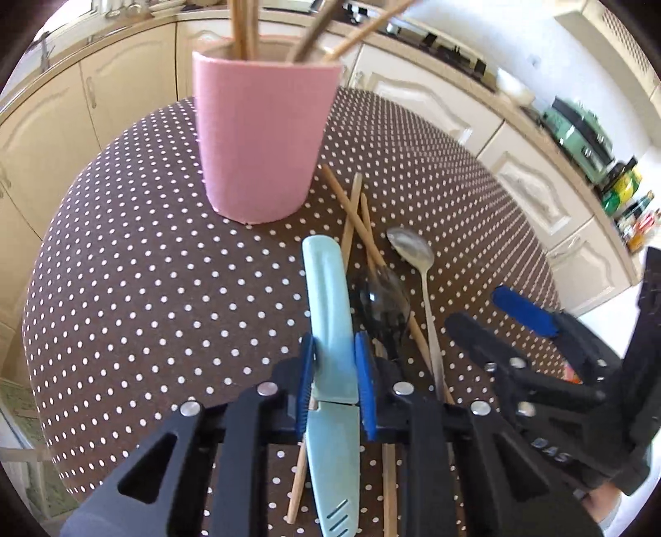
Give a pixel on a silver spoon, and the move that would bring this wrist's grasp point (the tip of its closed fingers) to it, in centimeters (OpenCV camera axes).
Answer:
(413,248), offset (5.9, -5.5, 4.7)

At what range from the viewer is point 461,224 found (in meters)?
0.228

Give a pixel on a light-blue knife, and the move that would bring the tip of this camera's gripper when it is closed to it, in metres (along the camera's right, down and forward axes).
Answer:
[326, 298], offset (-0.003, -0.024, -0.001)

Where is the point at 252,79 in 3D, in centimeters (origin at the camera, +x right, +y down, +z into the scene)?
(-3.4, -8.4, 8.0)

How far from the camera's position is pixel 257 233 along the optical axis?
16.2cm

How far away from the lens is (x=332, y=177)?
0.187m

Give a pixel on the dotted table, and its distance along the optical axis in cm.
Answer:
[165, 289], 12.8 cm

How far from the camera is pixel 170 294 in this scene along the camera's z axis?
12.8cm

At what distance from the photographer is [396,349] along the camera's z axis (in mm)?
146

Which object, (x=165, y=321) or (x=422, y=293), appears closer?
(x=165, y=321)

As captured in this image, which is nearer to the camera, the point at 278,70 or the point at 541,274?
the point at 278,70

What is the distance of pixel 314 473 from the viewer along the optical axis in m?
0.095

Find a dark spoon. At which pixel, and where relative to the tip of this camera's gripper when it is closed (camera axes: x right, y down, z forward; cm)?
(380, 302), offset (2.9, -2.0, 1.8)

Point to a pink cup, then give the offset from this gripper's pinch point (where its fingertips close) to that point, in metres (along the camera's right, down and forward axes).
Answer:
[260, 141], offset (-0.036, -0.104, -0.018)

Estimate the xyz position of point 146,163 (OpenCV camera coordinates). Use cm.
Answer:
(-16.4, -10.0, 16.4)

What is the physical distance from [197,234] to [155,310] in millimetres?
57

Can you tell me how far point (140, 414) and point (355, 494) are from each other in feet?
0.396

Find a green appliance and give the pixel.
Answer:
[578,128]

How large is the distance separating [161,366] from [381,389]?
11.4 centimetres

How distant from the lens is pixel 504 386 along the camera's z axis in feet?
0.280

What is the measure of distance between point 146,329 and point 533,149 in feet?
2.588

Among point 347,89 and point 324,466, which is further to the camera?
point 347,89

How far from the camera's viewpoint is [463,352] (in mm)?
162
